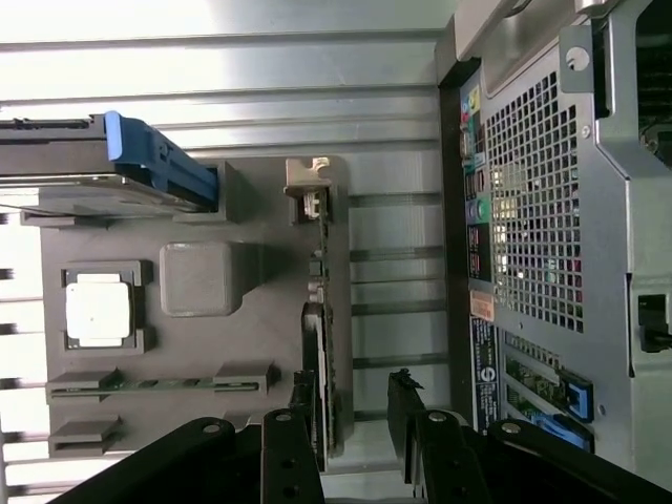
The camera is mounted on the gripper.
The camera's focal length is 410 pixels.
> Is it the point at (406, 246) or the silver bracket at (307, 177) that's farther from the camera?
point at (406, 246)
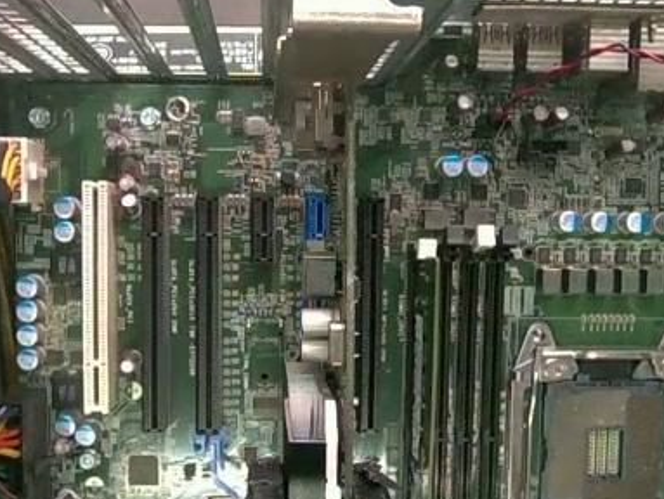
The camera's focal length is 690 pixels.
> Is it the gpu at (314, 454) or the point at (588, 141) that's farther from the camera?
point at (588, 141)
